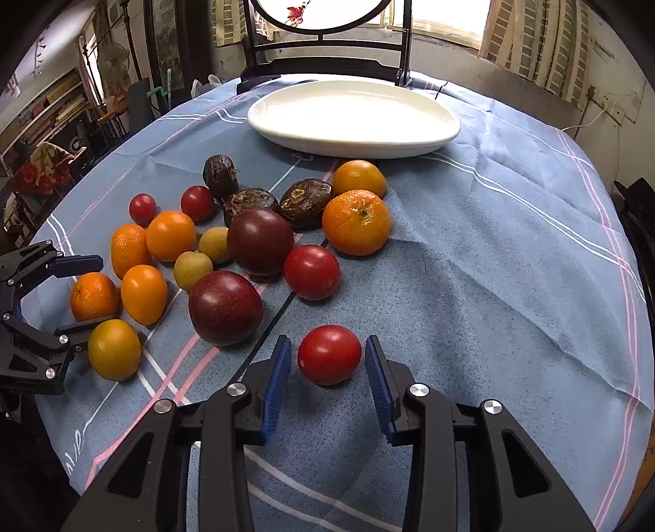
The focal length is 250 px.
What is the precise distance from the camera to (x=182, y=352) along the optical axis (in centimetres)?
12.3

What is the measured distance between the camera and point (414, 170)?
21.3cm

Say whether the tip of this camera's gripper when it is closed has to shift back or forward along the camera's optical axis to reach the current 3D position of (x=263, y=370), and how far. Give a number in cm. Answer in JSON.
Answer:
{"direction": "back", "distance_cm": 4.0}

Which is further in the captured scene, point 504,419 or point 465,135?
point 465,135

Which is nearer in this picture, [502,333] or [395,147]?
[502,333]

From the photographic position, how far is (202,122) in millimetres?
300

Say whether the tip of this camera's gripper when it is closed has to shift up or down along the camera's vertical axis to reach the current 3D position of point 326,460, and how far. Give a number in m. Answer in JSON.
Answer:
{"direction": "down", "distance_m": 0.046}

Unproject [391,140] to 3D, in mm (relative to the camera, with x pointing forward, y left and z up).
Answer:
(179, -51, 112)

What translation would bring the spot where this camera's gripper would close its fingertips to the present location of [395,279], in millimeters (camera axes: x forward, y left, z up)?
(21, -39, 36)

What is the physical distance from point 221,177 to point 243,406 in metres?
0.164

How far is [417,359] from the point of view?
0.400 ft

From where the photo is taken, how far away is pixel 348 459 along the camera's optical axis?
0.094 m

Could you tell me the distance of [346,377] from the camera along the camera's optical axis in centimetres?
10.9

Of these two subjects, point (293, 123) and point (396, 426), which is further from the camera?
point (293, 123)

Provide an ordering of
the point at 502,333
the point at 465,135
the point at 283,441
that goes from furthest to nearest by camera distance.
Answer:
the point at 465,135
the point at 502,333
the point at 283,441

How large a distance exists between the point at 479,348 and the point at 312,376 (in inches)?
3.45

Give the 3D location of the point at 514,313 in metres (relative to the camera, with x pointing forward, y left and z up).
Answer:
(0.126, -0.116, -0.022)

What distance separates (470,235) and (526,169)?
20.3 cm

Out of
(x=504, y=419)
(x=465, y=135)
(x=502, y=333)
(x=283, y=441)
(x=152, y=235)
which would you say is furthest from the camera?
(x=465, y=135)

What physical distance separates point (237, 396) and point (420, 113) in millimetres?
372

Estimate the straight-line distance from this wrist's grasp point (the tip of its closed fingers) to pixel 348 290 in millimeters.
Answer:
37

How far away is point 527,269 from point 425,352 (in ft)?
0.373

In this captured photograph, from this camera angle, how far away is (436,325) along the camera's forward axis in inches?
5.06

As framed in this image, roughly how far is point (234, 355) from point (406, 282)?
0.108 m

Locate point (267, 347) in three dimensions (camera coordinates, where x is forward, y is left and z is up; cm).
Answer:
(13.0, 3.4, -3.7)

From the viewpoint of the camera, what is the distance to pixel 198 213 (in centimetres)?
17.7

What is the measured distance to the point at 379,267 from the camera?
155 millimetres
